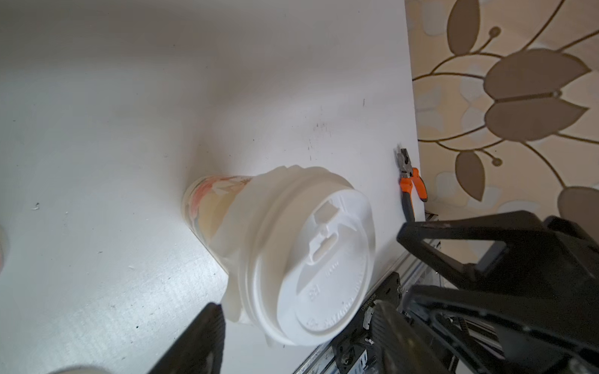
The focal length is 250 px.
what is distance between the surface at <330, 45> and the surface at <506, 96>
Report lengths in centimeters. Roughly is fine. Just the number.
36

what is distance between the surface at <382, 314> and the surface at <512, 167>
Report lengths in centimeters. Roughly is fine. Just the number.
57

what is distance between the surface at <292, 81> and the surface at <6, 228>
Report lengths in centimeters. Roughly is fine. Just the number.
29

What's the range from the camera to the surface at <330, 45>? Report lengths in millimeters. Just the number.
355

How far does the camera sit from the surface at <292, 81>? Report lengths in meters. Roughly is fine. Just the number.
0.32

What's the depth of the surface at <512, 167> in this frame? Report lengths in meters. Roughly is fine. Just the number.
0.50

